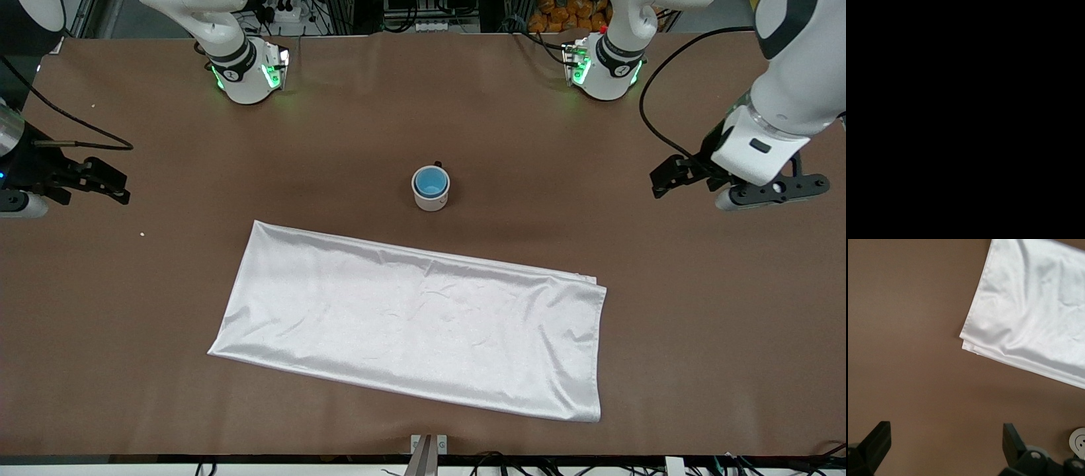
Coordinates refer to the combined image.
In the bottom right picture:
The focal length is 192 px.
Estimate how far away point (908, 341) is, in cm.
55.1
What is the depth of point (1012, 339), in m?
0.541
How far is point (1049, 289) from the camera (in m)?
0.527
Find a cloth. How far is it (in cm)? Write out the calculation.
Position in the image: (1046, 313)
Edge pixels: (1035, 373), (1075, 249)
Size in the image = sqrt((1075 - 1035)^2 + (373 - 249)^2) = 130 px
Actual size: about 35.2 cm
Distance = focal length * actual size / size in the image = 192 * 35.2 / 130 = 52.0 cm
